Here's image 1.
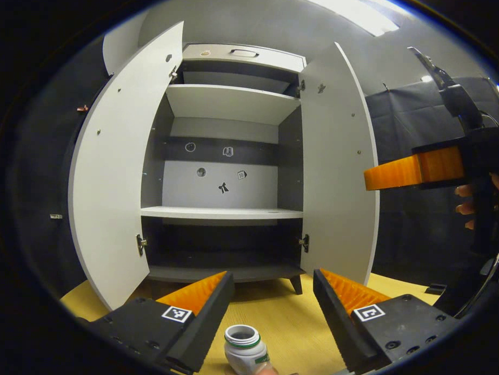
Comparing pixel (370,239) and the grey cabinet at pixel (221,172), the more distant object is the grey cabinet at pixel (221,172).
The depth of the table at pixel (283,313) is 38.6 cm.
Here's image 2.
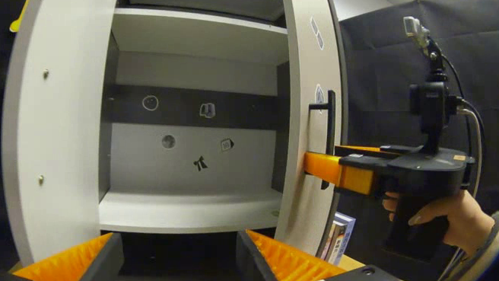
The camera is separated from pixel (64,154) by 19.9 cm.
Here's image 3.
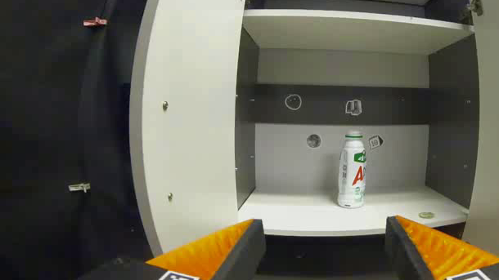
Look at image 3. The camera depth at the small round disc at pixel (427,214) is 45.8 cm.
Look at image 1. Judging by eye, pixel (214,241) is 70.7 cm from the camera.
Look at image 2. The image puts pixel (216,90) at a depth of 71.5 cm.
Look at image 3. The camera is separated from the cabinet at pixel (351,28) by 47.9 cm.
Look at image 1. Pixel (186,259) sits 55.8 cm from the camera.
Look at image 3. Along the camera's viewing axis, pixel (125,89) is 96.5 cm out.
